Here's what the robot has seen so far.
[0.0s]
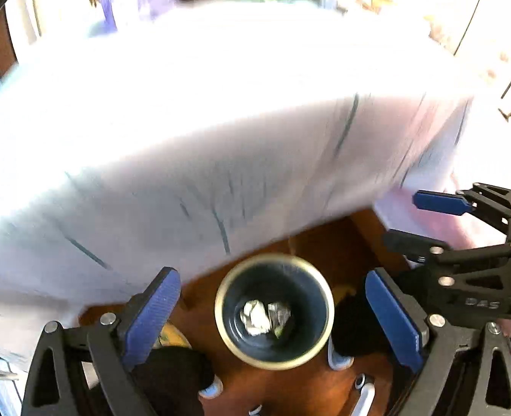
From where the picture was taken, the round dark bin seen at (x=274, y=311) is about 62.6 centimeters away.
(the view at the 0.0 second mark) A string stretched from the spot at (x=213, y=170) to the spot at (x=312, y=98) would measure 6.0 centimeters.
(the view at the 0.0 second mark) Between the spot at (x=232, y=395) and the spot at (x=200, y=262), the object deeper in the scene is the spot at (x=232, y=395).
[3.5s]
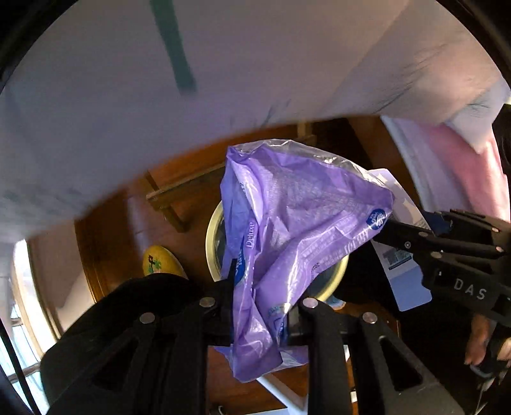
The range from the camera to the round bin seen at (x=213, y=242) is 29.1 centimeters.
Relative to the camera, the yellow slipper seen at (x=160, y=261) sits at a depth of 45.9 centimeters.
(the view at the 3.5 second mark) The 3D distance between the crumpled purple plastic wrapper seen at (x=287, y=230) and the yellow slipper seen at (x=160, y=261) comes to 46.3 centimeters.
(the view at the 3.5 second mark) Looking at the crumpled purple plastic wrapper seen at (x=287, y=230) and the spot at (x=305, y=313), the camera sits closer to the spot at (x=305, y=313).
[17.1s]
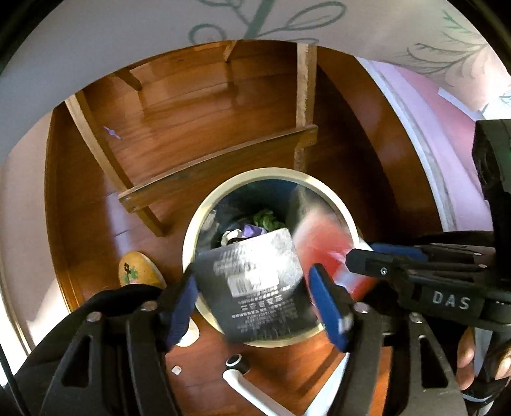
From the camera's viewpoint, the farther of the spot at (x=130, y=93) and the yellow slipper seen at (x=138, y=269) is the spot at (x=130, y=93).
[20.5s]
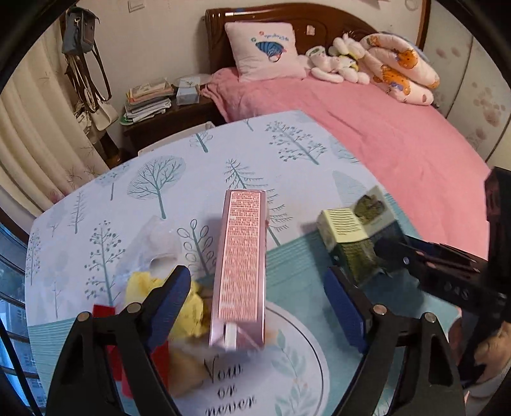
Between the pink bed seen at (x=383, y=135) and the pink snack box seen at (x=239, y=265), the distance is 72.7 centimeters.
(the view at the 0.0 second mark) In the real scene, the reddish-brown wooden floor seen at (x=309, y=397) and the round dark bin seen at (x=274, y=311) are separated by 30.2 centimeters, point to point.
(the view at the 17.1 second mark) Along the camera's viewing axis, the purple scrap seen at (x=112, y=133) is 49.4 centimeters out.
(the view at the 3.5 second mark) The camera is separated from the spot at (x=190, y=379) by 3.9 centimeters.
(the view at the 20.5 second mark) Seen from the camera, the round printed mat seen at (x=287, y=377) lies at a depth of 13.4 centimeters.
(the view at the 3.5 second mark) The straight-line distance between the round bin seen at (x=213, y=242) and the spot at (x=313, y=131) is 52.9 centimeters.
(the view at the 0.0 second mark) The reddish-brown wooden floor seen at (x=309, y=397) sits 51.1 centimeters from the camera.
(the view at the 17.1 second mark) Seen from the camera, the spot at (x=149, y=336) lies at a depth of 5.2 centimeters.
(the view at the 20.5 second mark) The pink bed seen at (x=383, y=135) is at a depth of 56.8 centimeters.
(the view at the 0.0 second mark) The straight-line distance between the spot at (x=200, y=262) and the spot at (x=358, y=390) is 68.9 centimeters.
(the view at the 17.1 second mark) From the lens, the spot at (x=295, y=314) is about 10.4 centimeters away.
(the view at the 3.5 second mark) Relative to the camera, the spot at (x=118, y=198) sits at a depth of 53.5 centimeters.
